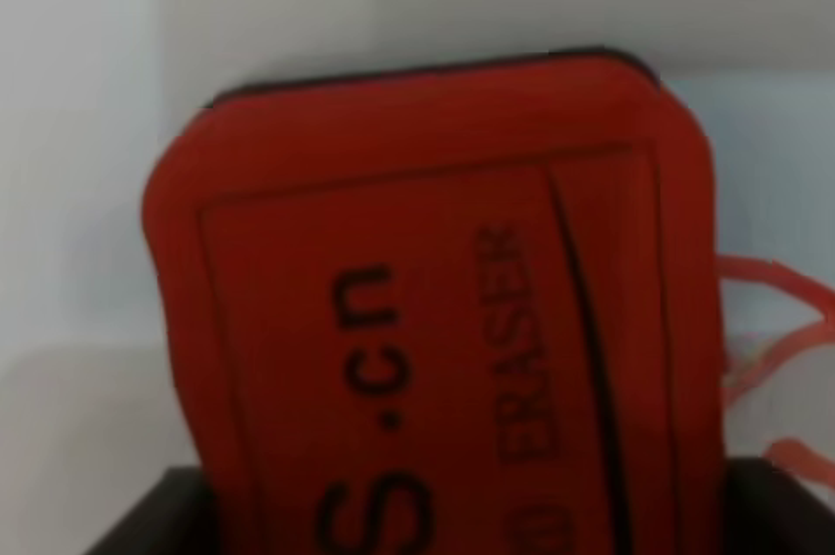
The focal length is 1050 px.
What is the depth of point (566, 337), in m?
0.106
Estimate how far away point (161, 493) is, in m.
0.110
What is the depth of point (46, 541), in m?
0.149
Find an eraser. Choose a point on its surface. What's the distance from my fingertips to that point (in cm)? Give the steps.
Where the fingertips would meet: pixel (474, 524), depth: about 12.0 cm
Eraser: pixel (437, 355), depth: about 10.6 cm
Ahead = object depth - fingertip depth = 10.6 - 12.0 = -1.4 cm
Right of the fingertips: about -0.4 cm
Down from the fingertips: about -2.1 cm
Straight-line distance = sqrt(ahead^2 + right^2 + down^2) = sqrt((-1.4)^2 + (-0.4)^2 + (-2.1)^2) = 2.6 cm
